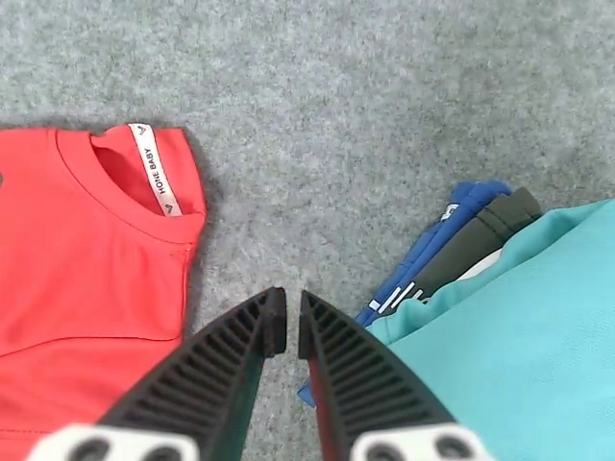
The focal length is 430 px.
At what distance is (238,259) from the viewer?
0.258 metres

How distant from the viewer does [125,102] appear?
0.807 ft

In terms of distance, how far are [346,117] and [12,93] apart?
0.618ft

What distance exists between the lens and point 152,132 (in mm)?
239

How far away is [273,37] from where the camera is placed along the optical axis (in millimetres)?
250

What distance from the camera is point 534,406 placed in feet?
0.626

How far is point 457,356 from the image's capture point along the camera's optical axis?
0.646ft

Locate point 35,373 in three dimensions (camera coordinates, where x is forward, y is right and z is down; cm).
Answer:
(24.9, -16.1, 8.2)

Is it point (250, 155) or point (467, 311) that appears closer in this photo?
point (467, 311)

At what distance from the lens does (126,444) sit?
0.238ft

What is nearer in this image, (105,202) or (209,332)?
(209,332)

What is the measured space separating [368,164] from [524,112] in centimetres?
10.1

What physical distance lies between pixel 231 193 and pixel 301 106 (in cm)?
6.6

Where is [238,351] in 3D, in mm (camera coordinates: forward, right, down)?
(107, -19, 30)

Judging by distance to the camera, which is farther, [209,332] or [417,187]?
[417,187]

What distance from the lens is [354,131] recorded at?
0.257 m

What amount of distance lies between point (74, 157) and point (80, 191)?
0.058 ft

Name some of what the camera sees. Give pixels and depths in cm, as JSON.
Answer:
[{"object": "red shirt", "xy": [86, 258], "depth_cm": 24.1}]
